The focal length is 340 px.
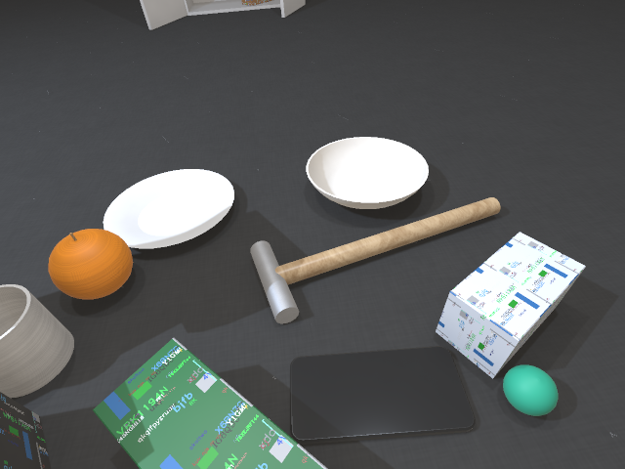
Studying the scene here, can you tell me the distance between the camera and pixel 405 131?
682mm

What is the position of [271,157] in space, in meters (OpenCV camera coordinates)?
(-0.075, -0.142, 0.635)

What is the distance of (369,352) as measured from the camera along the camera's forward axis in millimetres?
338

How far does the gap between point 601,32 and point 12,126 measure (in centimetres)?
168.5

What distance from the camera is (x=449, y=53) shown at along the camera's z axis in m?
1.020

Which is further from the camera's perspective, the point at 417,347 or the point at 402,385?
the point at 417,347

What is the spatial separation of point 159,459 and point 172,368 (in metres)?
0.062

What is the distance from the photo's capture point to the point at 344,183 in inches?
21.93

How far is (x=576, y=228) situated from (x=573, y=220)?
1.6 cm

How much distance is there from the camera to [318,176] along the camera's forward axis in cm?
54.5

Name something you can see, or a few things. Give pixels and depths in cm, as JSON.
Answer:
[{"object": "box", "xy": [506, 301], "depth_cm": 30.1}, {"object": "hammer", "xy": [353, 253], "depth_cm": 41.8}, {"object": "bowl", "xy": [367, 172], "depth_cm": 57.6}, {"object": "ball", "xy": [530, 390], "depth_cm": 27.7}]

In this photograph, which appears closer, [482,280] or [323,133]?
[482,280]

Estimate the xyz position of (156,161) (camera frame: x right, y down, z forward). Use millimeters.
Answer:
(-293, -137, 647)

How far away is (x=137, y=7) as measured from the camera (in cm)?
186.1

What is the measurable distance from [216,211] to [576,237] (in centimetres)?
49.2

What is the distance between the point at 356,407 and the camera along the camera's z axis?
301 millimetres

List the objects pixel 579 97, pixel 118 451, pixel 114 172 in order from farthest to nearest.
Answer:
pixel 579 97 → pixel 114 172 → pixel 118 451

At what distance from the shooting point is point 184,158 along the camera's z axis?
0.649m
